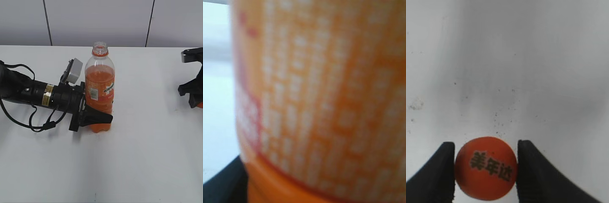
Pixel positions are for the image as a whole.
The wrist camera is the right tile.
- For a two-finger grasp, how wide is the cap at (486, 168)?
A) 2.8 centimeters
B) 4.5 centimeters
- A)
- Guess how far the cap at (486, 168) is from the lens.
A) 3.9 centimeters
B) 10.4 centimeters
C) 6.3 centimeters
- B)
